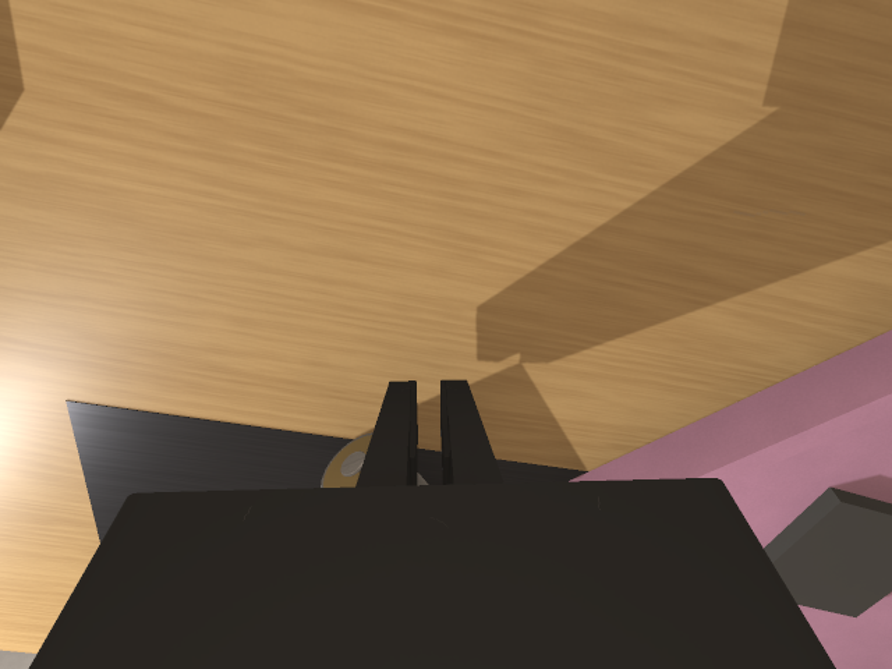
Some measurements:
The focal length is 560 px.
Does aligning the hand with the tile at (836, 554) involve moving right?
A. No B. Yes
B.
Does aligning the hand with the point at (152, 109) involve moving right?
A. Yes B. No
B.
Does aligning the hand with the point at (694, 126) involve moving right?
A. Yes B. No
A.
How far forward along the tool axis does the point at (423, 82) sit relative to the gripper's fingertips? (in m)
0.011 metres
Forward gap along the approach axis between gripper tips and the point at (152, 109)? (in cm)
1.3 centimetres
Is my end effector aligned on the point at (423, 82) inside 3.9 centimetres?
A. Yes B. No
B.
